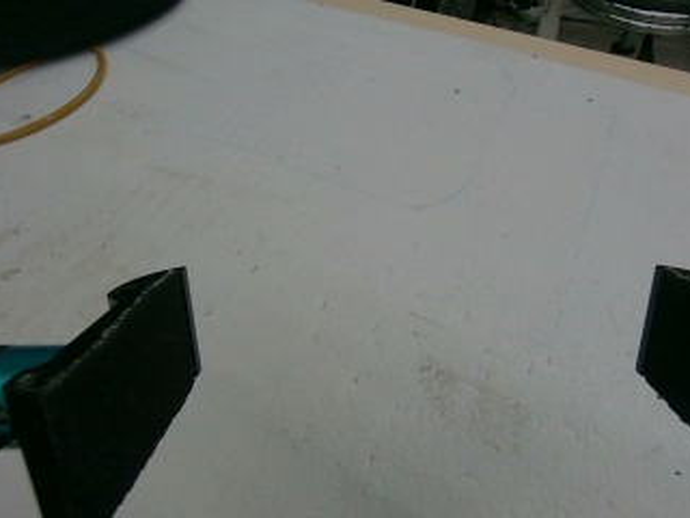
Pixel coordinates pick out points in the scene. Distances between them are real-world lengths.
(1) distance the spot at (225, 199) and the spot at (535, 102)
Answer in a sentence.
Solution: distance from the spot at (225, 199) to the spot at (535, 102) is roughly 22.5 cm
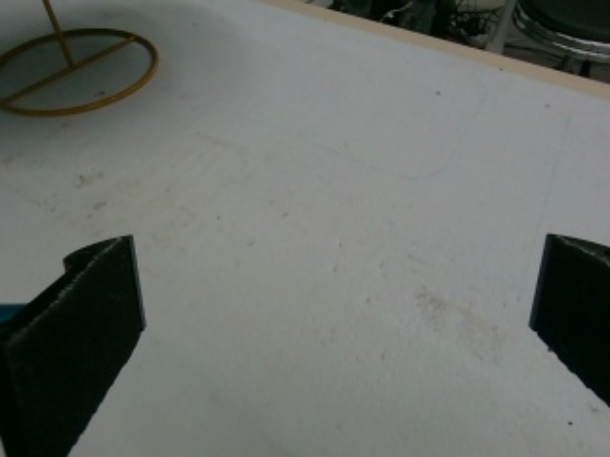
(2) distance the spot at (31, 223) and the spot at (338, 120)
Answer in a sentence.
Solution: distance from the spot at (31, 223) to the spot at (338, 120) is roughly 23.9 cm
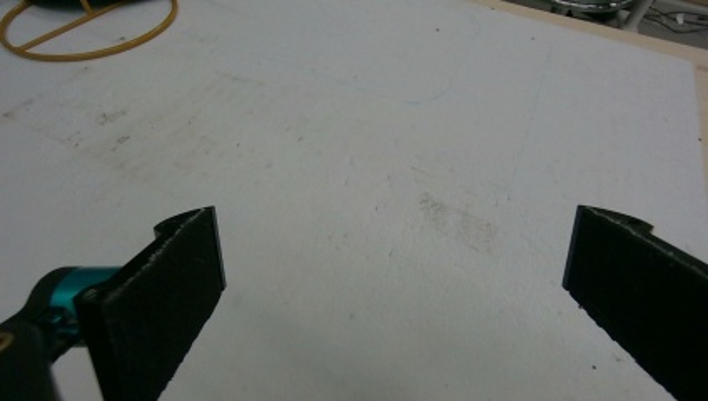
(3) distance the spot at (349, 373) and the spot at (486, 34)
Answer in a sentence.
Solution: distance from the spot at (349, 373) to the spot at (486, 34) is roughly 34.2 cm
